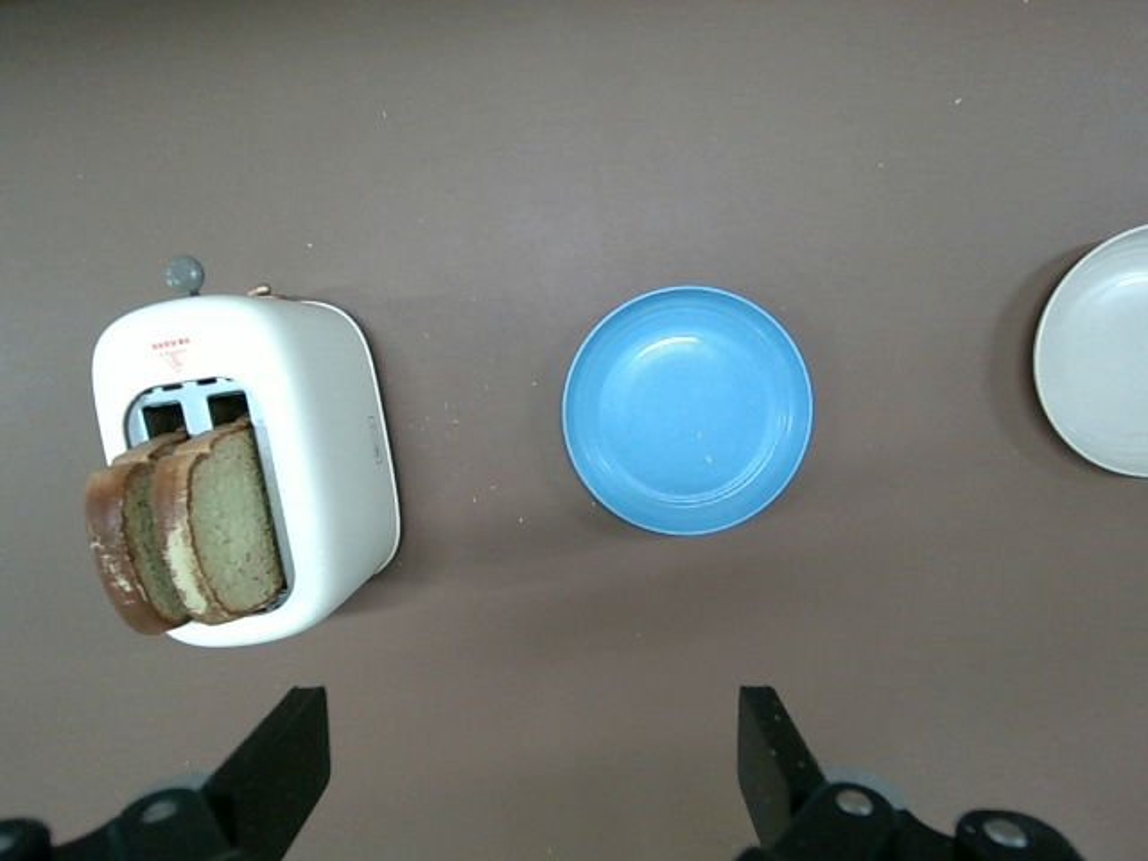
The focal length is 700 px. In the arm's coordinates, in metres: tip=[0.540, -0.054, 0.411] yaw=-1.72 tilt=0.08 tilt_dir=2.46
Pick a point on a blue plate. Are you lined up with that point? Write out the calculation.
Blue plate: pixel (687, 402)
Going straight down, the gripper lands at: (586, 437)
Error right in the image ≈ 0.084 m
Error up in the image ≈ 0.026 m
Image right, in the arm's axes = (cos(yaw), sin(yaw)) = (cos(-1.72), sin(-1.72)) = (-0.149, -0.989)
Image up, in the arm's axes = (-sin(yaw), cos(yaw)) = (0.989, -0.149)
Move = error right × image right + error up × image up = 0.084 × (-0.149, -0.989) + 0.026 × (0.989, -0.149) = (0.013, -0.087) m
Goal = tip + move = (0.540, -0.054) + (0.013, -0.087) = (0.553, -0.141) m
Length of the move = √(0.013² + (-0.087)²) = 0.088 m
Lined up (within 0.02 m)? 0.088 ≥ 0.02, so no
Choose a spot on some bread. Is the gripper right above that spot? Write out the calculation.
Bread: pixel (117, 503)
Going straight down, the gripper lands at: (586, 437)
Error right in the image ≈ -0.242 m
Error up in the image ≈ 0.002 m
Image right, in the arm's axes = (cos(yaw), sin(yaw)) = (cos(-1.72), sin(-1.72)) = (-0.149, -0.989)
Image up, in the arm's axes = (-sin(yaw), cos(yaw)) = (0.989, -0.149)
Move = error right × image right + error up × image up = -0.242 × (-0.149, -0.989) + 0.002 × (0.989, -0.149) = (0.038, 0.239) m
Goal = tip + move = (0.540, -0.054) + (0.038, 0.239) = (0.578, 0.185) m
Length of the move = √(0.038² + 0.239²) = 0.242 m
Lined up (within 0.02 m)? 0.242 ≥ 0.02, so no
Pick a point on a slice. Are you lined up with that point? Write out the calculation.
Slice: pixel (208, 492)
Going straight down, the gripper lands at: (586, 437)
Error right in the image ≈ -0.206 m
Error up in the image ≈ 0.002 m
Image right, in the arm's axes = (cos(yaw), sin(yaw)) = (cos(-1.72), sin(-1.72)) = (-0.149, -0.989)
Image up, in the arm's axes = (-sin(yaw), cos(yaw)) = (0.989, -0.149)
Move = error right × image right + error up × image up = -0.206 × (-0.149, -0.989) + 0.002 × (0.989, -0.149) = (0.033, 0.203) m
Goal = tip + move = (0.540, -0.054) + (0.033, 0.203) = (0.573, 0.149) m
Length of the move = √(0.033² + 0.203²) = 0.206 m
Lined up (within 0.02 m)? 0.206 ≥ 0.02, so no
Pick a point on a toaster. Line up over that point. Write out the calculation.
Toaster: pixel (192, 363)
Going straight down, the gripper lands at: (586, 437)
Error right in the image ≈ -0.233 m
Error up in the image ≈ 0.073 m
Image right, in the arm's axes = (cos(yaw), sin(yaw)) = (cos(-1.72), sin(-1.72)) = (-0.149, -0.989)
Image up, in the arm's axes = (-sin(yaw), cos(yaw)) = (0.989, -0.149)
Move = error right × image right + error up × image up = -0.233 × (-0.149, -0.989) + 0.073 × (0.989, -0.149) = (0.107, 0.220) m
Goal = tip + move = (0.540, -0.054) + (0.107, 0.220) = (0.647, 0.166) m
Length of the move = √(0.107² + 0.220²) = 0.245 m
Lined up before the move (within 0.02 m)? 0.245 ≥ 0.02, so no
